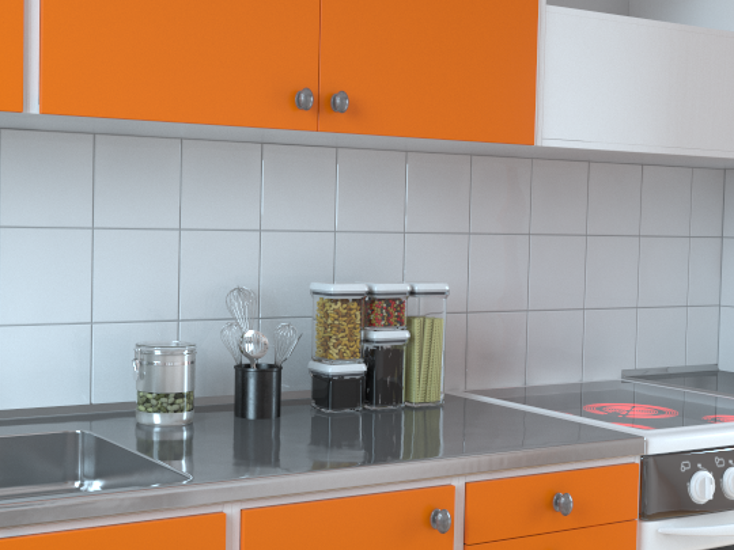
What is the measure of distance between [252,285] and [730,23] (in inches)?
50.3

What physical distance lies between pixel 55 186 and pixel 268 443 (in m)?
0.66

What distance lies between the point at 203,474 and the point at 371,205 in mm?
1030

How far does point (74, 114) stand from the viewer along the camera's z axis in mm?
1932

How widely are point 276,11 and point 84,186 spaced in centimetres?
52

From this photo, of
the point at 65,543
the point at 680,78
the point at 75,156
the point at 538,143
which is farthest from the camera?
the point at 680,78

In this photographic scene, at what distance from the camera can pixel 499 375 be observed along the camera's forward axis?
2.93 meters

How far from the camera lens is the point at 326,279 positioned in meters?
2.64

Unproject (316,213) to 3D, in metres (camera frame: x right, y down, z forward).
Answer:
(-0.11, -0.13, 2.62)

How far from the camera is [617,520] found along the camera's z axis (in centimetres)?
222

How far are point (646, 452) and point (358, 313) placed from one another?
2.03ft

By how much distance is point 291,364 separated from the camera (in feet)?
8.53

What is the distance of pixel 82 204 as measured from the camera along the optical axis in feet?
7.60

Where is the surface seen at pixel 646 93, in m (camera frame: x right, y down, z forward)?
(0.61, -0.40, 2.66)

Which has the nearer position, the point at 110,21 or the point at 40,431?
the point at 110,21

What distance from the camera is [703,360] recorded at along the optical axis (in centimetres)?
332

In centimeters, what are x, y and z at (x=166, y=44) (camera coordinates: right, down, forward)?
(-34, -39, 202)

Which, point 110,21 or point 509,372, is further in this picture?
point 509,372

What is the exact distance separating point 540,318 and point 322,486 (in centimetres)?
125

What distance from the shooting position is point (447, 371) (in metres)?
2.84

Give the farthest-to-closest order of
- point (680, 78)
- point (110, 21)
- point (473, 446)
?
1. point (680, 78)
2. point (473, 446)
3. point (110, 21)

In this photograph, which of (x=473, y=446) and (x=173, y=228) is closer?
(x=473, y=446)

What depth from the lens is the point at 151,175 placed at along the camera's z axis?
7.86 ft
